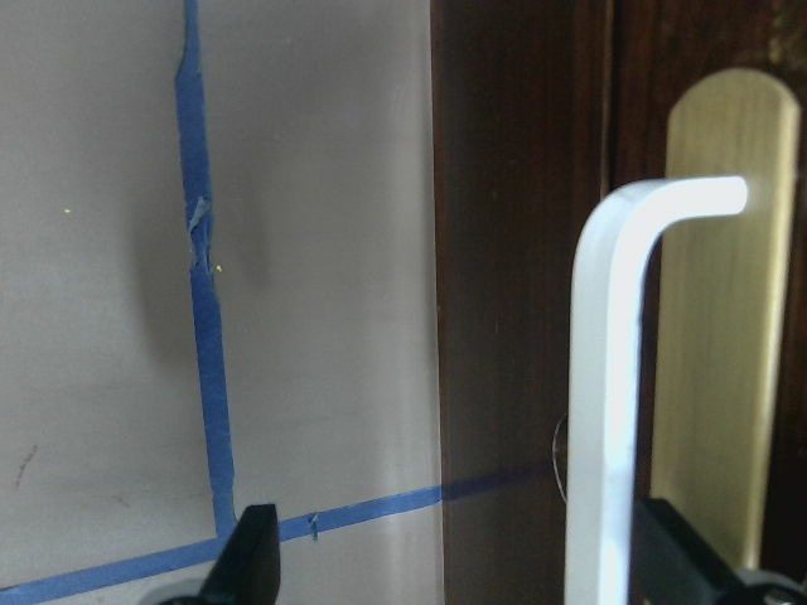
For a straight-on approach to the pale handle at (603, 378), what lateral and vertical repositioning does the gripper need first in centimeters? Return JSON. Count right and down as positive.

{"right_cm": 2.7, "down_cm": -4.7}

